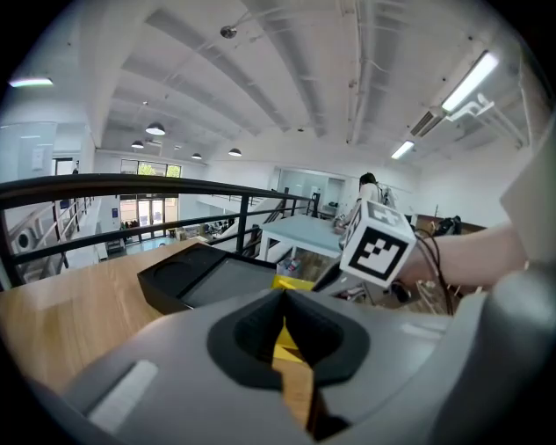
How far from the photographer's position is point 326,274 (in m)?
0.23

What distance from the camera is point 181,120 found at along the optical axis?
12.779ft

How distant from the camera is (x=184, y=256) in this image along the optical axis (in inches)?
12.19

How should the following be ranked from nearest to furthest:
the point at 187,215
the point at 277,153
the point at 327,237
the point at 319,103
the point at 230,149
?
the point at 327,237, the point at 319,103, the point at 277,153, the point at 230,149, the point at 187,215

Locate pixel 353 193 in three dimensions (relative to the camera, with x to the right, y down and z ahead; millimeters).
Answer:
(2882, -1097, 4603)

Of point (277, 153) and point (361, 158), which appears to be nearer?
point (361, 158)

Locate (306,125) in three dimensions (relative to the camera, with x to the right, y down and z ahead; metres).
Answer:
(1.010, -3.539, 4.140)

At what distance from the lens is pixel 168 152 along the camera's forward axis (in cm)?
486.1

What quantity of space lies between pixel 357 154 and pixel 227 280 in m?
5.65

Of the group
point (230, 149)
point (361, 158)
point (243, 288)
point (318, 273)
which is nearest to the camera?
point (243, 288)

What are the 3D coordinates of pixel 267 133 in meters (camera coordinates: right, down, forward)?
(-0.485, -4.025, 5.319)

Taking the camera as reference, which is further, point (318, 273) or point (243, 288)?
point (318, 273)

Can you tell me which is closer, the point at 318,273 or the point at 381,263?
the point at 381,263

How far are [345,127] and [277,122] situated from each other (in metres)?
2.45

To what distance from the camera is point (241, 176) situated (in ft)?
20.62

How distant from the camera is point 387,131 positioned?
106.51 inches

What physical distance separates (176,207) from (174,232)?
62.79 inches

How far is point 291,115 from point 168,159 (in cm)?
600.6

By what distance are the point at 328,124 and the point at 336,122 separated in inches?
13.07

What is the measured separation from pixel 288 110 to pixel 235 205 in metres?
4.90

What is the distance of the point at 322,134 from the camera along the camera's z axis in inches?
173.53

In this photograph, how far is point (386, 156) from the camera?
376.2 centimetres

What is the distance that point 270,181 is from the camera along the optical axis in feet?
19.02
